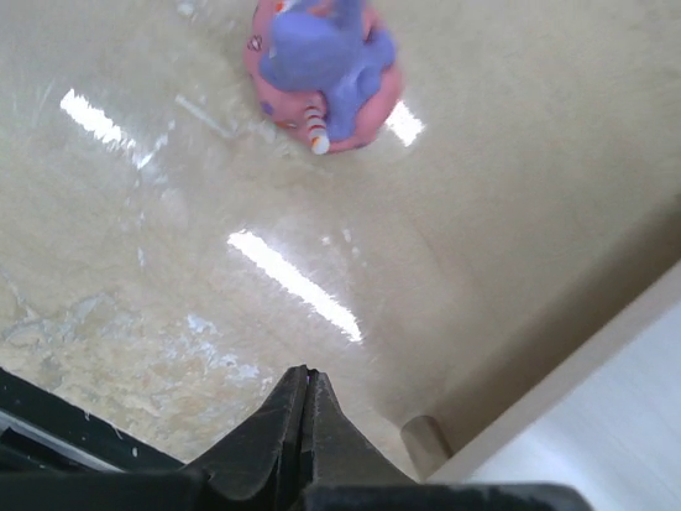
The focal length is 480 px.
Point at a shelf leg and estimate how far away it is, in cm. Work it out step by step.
Pixel: (425, 439)
Endpoints: (409, 453), (443, 435)
Apparent span = √((443 − 409)² + (453 − 435)²) = 38 px
Real span ≈ 2.2 cm
Distance from the camera = focal length × real span ÷ apparent span = 480 × 2.2 ÷ 38 = 27.8 cm
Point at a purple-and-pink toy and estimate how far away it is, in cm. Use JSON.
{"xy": [324, 68], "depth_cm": 16.1}
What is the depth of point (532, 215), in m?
0.245
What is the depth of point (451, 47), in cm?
20.5
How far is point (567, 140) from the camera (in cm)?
23.0
